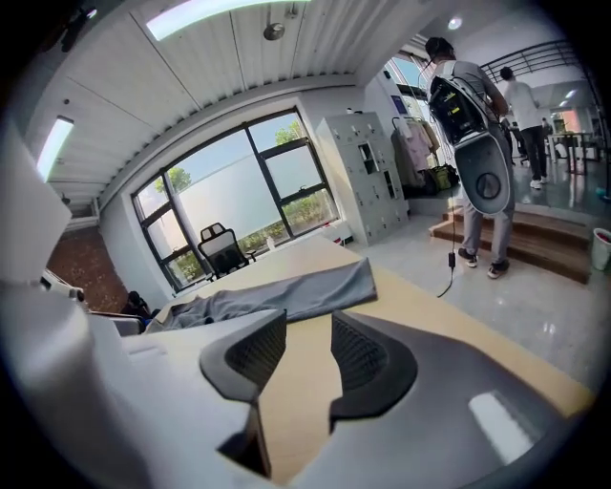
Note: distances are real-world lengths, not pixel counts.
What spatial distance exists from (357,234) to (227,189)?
2161mm

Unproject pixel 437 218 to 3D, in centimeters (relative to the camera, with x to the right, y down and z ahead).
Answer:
(194.4, -34.7, 175.9)

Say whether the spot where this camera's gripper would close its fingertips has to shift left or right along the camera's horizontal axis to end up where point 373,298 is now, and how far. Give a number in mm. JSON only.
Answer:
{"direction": "right", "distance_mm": 114}

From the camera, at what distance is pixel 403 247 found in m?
1.56

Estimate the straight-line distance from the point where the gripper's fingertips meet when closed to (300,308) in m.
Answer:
0.18

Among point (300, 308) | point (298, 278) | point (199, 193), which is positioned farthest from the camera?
point (199, 193)

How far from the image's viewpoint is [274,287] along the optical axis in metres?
0.38

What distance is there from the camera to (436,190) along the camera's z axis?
1901 mm

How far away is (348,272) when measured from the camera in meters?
0.32

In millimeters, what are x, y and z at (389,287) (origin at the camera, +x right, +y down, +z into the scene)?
(140, 83, 228)

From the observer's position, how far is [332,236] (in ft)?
7.08

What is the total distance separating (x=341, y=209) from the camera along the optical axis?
2.26 meters

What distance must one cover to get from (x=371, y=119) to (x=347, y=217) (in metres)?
1.48

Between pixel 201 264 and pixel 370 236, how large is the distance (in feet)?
9.05

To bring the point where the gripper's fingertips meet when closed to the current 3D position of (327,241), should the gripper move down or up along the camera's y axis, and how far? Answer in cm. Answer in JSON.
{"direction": "up", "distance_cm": 5.2}

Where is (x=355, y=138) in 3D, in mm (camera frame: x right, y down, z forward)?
(579, -1312, 1576)

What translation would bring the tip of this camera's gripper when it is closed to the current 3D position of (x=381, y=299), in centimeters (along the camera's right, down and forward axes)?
(12.4, 4.4, 10.7)

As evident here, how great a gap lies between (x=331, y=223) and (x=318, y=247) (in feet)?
5.61

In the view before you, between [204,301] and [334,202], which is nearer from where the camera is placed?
[204,301]

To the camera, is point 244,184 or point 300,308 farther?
point 244,184

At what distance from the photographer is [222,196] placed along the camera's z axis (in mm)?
2062

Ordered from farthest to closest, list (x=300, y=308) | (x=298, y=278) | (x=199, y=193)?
(x=199, y=193) → (x=298, y=278) → (x=300, y=308)

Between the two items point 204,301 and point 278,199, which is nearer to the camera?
point 204,301

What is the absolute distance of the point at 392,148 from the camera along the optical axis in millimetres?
2042

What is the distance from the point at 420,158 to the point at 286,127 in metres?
2.40

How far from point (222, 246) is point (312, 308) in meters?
1.85

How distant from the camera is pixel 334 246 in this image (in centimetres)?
50.3
